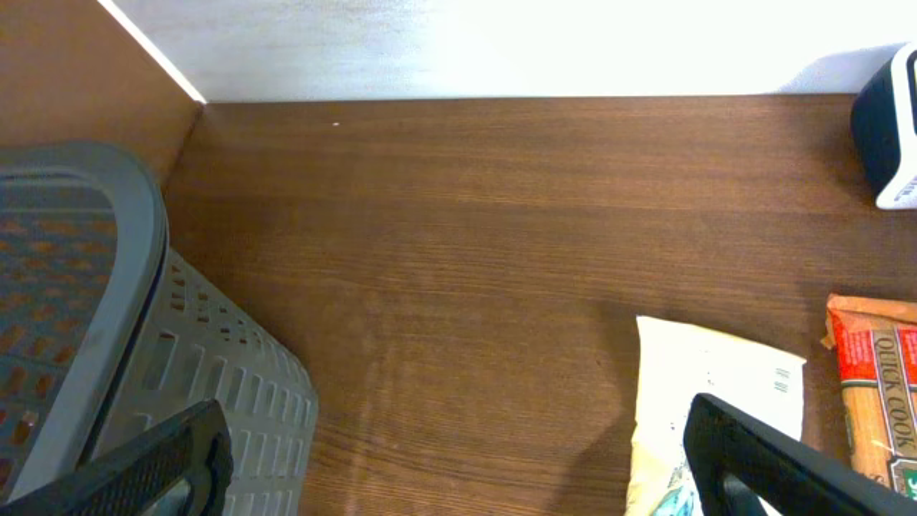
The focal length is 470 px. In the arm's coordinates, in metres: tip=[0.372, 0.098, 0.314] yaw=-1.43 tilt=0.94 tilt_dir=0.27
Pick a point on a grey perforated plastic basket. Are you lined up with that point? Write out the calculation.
Grey perforated plastic basket: at (119, 377)
Where the gripper would land if it went straight down: (524, 478)
Offset right in the picture ≈ -0.129 m
Offset up in the picture ≈ 0.022 m
Picture right, in the arm's axes = (cos(yaw), sin(yaw)) = (cos(-1.43), sin(-1.43)) = (0.140, -0.990)
Picture up, in the arm's axes = (-sin(yaw), cos(yaw)) = (0.990, 0.140)
Move = offset right * picture right + offset up * picture up = -0.129 * (0.140, -0.990) + 0.022 * (0.990, 0.140) = (0.004, 0.131) m
New position = tip + move = (0.372, 0.098) + (0.004, 0.131) = (0.376, 0.229) m
Length of the move = sqrt(0.004^2 + 0.131^2) = 0.131 m
Lined up (within 0.02 m)? 0.131 >= 0.02, so no
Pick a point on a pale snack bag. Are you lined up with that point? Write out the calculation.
Pale snack bag: at (698, 360)
Where the gripper would land if it went straight down: (524, 478)
Offset right in the picture ≈ 0.138 m
Offset up in the picture ≈ 0.080 m
Picture right, in the arm's axes = (cos(yaw), sin(yaw)) = (cos(-1.43), sin(-1.43)) = (0.140, -0.990)
Picture up, in the arm's axes = (-sin(yaw), cos(yaw)) = (0.990, 0.140)
Move = offset right * picture right + offset up * picture up = 0.138 * (0.140, -0.990) + 0.080 * (0.990, 0.140) = (0.099, -0.125) m
New position = tip + move = (0.372, 0.098) + (0.099, -0.125) = (0.471, -0.027) m
Length of the move = sqrt(0.099^2 + (-0.125)^2) = 0.159 m
Lined up (within 0.02 m)? 0.159 >= 0.02, so no
